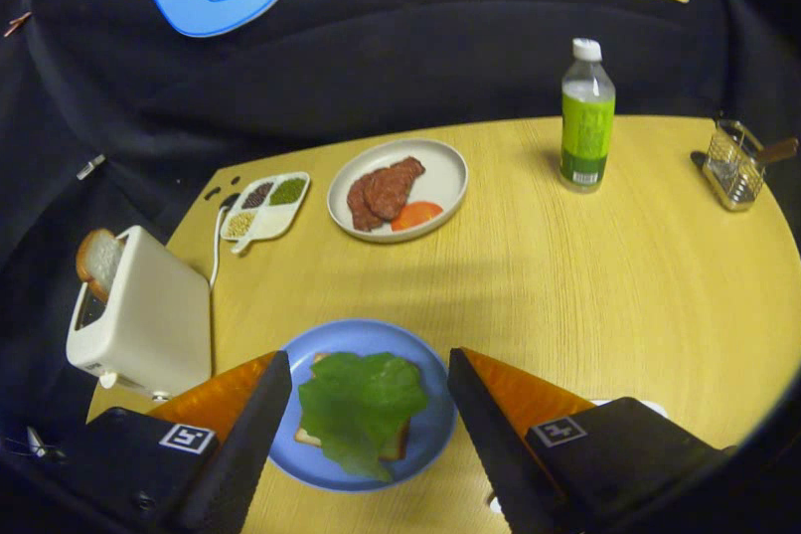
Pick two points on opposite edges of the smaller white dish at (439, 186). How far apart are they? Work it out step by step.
Physical size ≈ 21.5 cm
Edges: (329, 211), (467, 171)
Apparent size = √((467 − 329)² + (211 − 171)²) = 144 px
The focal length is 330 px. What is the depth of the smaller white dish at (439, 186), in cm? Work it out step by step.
Depth = focal length × physical size ÷ apparent size = 330 × 21.5 ÷ 144 = 49.3 cm
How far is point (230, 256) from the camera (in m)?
0.51
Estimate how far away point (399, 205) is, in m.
0.43
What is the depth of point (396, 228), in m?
0.42
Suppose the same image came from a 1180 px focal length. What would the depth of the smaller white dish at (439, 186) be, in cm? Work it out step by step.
Depth = focal length × physical size ÷ apparent size = 1180 × 21.5 ÷ 144 = 176.2 cm
